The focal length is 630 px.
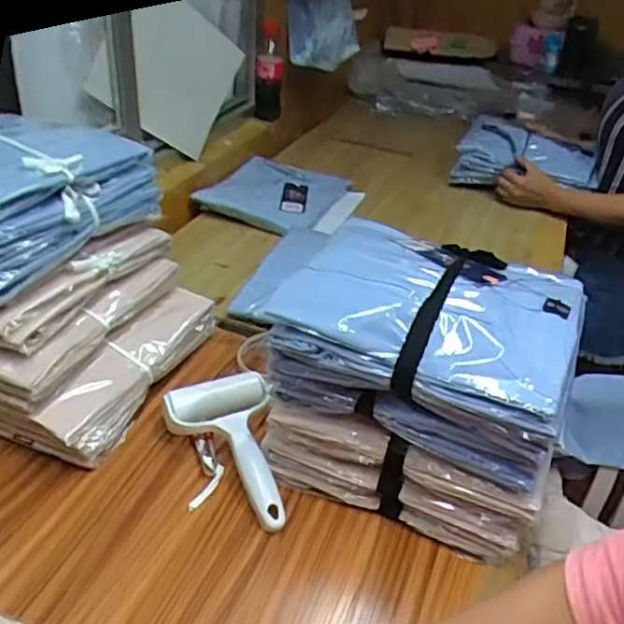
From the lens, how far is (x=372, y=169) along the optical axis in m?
1.398

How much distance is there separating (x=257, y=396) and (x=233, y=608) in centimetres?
22.3

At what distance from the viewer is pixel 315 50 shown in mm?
1258

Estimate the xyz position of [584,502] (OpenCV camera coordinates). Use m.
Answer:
(0.452, 0.316, 1.038)

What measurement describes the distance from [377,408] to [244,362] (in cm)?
25.7

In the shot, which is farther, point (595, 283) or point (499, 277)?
point (595, 283)

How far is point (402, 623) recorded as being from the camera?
1.750ft

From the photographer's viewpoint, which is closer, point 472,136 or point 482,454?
point 482,454

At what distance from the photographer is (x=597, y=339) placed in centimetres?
130.6

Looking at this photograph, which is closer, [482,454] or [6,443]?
[482,454]

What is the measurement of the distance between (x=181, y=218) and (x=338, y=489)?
651 mm

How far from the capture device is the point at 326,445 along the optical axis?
0.596 metres

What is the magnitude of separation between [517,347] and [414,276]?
0.115m

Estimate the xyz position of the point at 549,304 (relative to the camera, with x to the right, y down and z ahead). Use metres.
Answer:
(0.213, -0.006, 0.559)

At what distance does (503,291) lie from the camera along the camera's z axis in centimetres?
56.6

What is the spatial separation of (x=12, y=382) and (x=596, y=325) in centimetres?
111.5

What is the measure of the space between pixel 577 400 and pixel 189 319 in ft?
2.019

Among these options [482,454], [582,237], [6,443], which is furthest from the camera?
[582,237]

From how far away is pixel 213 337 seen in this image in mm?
832

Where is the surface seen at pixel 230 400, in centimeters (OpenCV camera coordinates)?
(-9.0, 9.7, 68.5)

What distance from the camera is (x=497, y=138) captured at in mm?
1229

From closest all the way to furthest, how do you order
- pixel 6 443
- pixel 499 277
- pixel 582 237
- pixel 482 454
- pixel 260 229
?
pixel 482 454 < pixel 499 277 < pixel 6 443 < pixel 260 229 < pixel 582 237

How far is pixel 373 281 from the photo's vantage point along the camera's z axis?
22.22 inches
